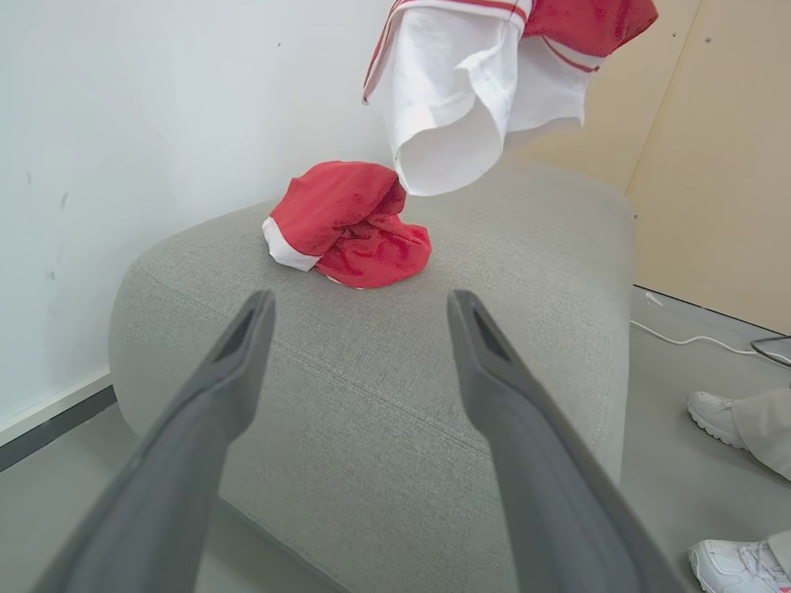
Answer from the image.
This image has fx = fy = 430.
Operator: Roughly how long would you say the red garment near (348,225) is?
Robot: ~17.8 centimeters.
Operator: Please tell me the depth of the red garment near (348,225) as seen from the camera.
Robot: ~43.9 centimeters.
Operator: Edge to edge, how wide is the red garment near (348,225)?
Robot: ~12.2 centimeters.
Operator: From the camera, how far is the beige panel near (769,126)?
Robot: ~112.6 centimeters.
